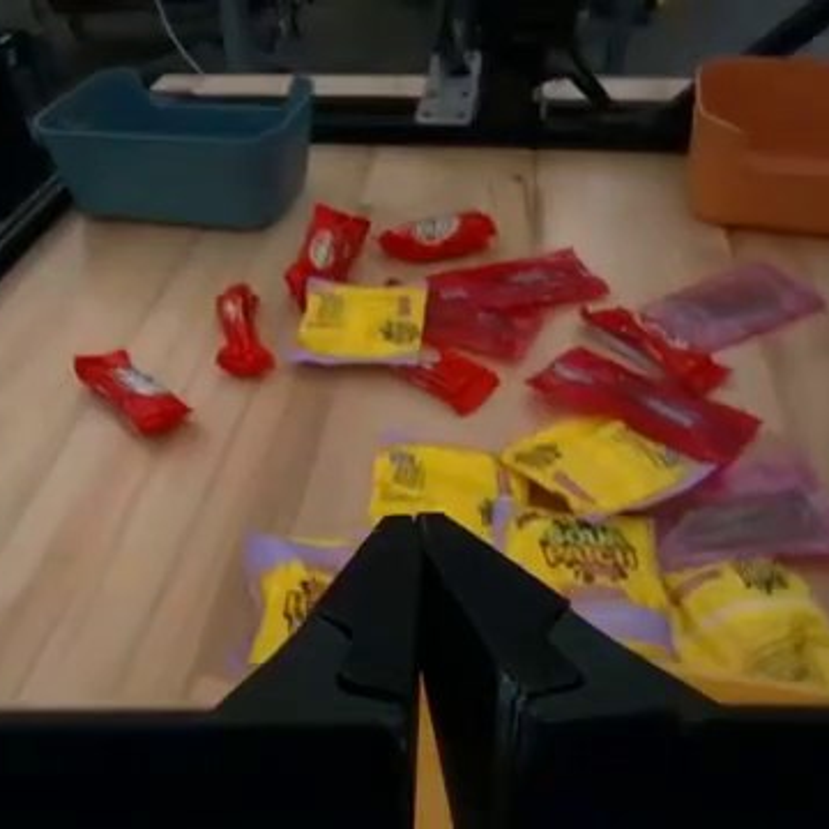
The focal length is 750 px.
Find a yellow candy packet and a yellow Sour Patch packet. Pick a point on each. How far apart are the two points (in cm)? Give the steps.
Yellow candy packet: at (588, 459), depth: about 36.6 cm
Yellow Sour Patch packet: at (434, 480), depth: about 37.2 cm
Offset in the image plane: about 7.6 cm
Depth offset = 37.2 - 36.6 = 0.6 cm
Straight-line distance = sqrt(offset in the image plane^2 + depth offset^2) = sqrt(7.6^2 + 0.6^2) = 7.6 cm
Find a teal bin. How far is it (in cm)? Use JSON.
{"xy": [166, 160], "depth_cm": 53.9}
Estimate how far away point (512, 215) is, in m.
0.578
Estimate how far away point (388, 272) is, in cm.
52.9
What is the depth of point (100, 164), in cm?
56.0
